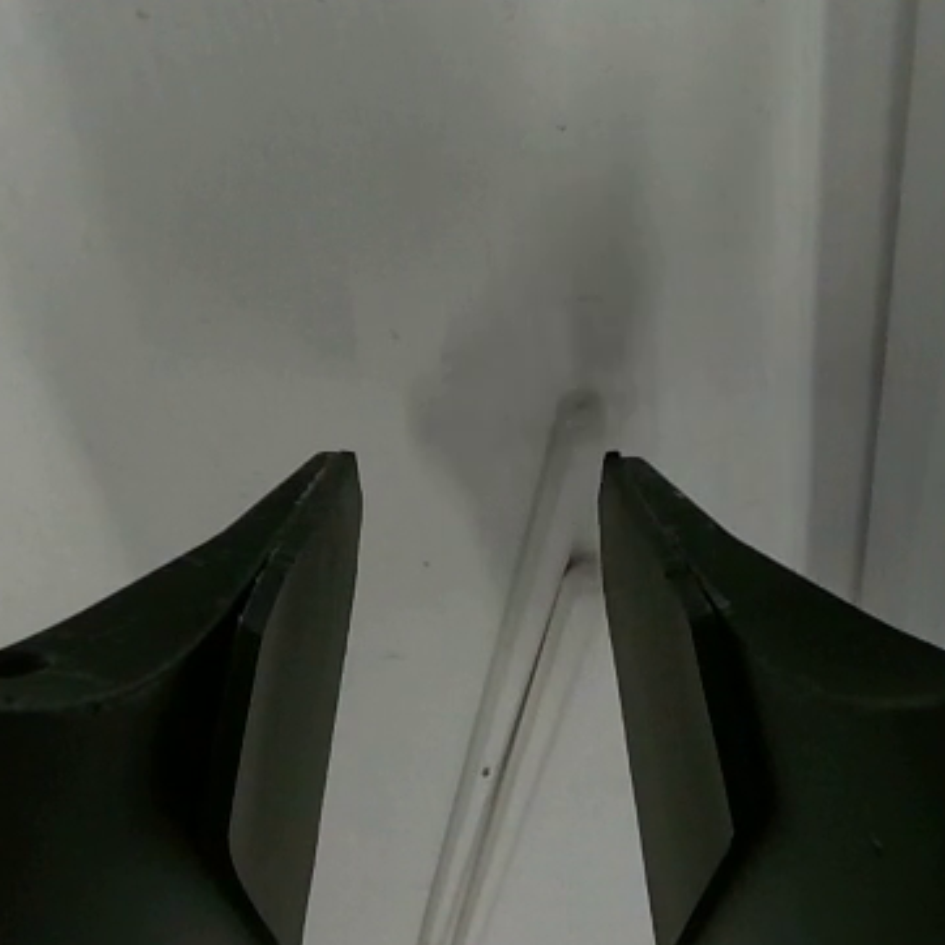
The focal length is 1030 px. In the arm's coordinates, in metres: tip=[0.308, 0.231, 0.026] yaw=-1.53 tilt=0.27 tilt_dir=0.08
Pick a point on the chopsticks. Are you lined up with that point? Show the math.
Chopsticks: pixel (518, 656)
Going straight down, the gripper lands at: (476, 388)
Offset right in the picture: about 0.007 m
Offset up in the picture: about -0.068 m
Picture right, in the arm's axes = (cos(yaw), sin(yaw)) = (cos(-1.53), sin(-1.53)) = (0.041, -0.999)
Picture up, in the arm's axes = (-sin(yaw), cos(yaw)) = (0.999, 0.041)
Move = offset right * picture right + offset up * picture up = 0.007 * (0.041, -0.999) + (-0.068) * (0.999, 0.041) = (-0.068, -0.010) m
Target = tip + move = (0.308, 0.231) + (-0.068, -0.010) = (0.240, 0.221) m
Length of the move = sqrt((-0.068)^2 + (-0.010)^2) = 0.069 m
Lined up (within 0.02 m)? 0.069 >= 0.02, so no
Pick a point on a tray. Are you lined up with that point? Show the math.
Tray: pixel (933, 181)
Going straight down, the gripper lands at: (476, 388)
Offset right in the picture: about 0.058 m
Offset up in the picture: about 0.044 m
Picture right, in the arm's axes = (cos(yaw), sin(yaw)) = (cos(-1.53), sin(-1.53)) = (0.041, -0.999)
Picture up, in the arm's axes = (-sin(yaw), cos(yaw)) = (0.999, 0.041)
Move = offset right * picture right + offset up * picture up = 0.058 * (0.041, -0.999) + 0.044 * (0.999, 0.041) = (0.046, -0.056) m
Target = tip + move = (0.308, 0.231) + (0.046, -0.056) = (0.354, 0.175) m
Length of the move = sqrt(0.046^2 + (-0.056)^2) = 0.072 m
Lined up (within 0.02 m)? 0.072 >= 0.02, so no
